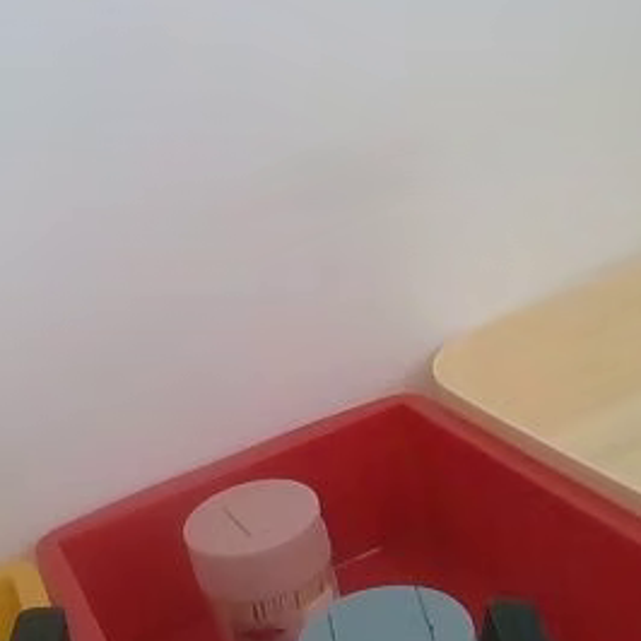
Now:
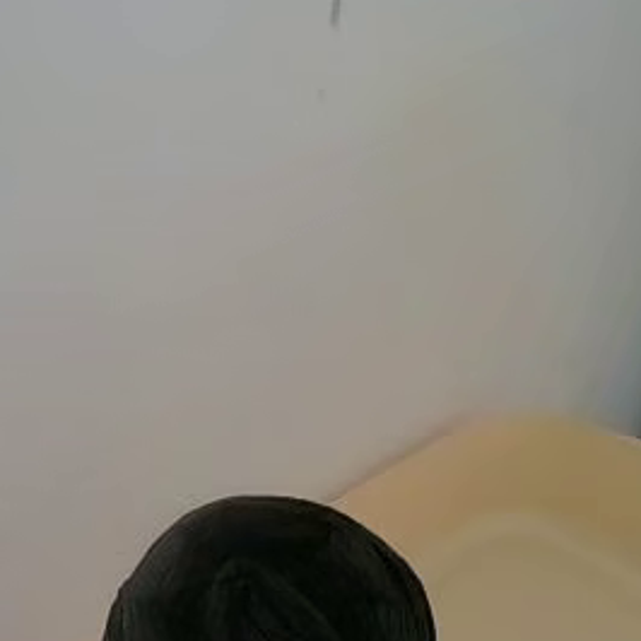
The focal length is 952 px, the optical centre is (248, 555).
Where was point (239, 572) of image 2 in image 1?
moved
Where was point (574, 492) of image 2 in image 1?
out of view
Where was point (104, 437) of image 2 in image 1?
[452, 105]
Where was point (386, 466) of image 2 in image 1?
out of view
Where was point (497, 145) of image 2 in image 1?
out of view
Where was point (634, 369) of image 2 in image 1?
out of view
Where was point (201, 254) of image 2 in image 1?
out of view
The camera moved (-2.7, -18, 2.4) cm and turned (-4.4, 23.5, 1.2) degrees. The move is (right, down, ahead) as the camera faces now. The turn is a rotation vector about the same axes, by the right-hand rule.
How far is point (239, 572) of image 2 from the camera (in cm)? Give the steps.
Match in image 1: it moved, so can't triangulate
Estimated depth ≈ 13.6 cm
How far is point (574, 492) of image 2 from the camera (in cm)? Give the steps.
Match in image 1: out of view, so can't triangulate
Estimated depth ≈ 59.0 cm
